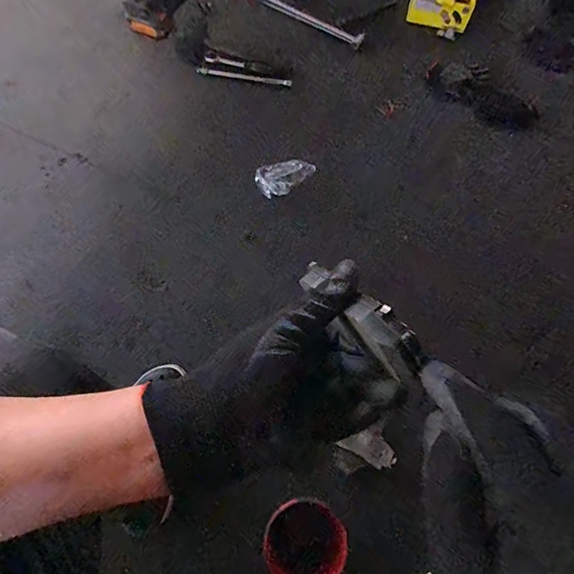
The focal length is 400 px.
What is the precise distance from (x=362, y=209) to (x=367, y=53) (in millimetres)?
483

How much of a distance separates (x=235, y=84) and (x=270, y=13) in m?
0.27

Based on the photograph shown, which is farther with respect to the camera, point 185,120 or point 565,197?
point 185,120

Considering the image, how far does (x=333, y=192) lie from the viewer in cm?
121.9

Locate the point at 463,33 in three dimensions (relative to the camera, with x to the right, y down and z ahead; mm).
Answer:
(544, -782, 1245)

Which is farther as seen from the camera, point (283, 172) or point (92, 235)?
point (92, 235)

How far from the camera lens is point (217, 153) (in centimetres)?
125.2

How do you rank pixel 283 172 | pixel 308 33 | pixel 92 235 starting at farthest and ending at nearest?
pixel 308 33, pixel 92 235, pixel 283 172

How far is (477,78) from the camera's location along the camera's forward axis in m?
1.23

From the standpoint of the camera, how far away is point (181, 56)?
119.2cm

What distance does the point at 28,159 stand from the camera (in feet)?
4.09

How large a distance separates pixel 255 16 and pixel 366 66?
1.219 ft

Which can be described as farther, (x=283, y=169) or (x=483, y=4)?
(x=483, y=4)

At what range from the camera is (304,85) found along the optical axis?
1.21 m

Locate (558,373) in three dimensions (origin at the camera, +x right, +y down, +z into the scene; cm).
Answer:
(66.7, 21.3, 99.3)

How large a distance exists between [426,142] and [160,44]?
2.759ft

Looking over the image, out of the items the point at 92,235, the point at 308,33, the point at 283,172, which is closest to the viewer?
the point at 283,172

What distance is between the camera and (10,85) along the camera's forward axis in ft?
3.82

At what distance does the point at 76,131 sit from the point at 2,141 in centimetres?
22.3

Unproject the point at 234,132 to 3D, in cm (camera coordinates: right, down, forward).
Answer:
(-16.1, -47.2, 123.9)

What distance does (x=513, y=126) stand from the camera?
117.7 cm

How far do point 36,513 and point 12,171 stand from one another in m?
1.32

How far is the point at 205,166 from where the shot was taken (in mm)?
1256
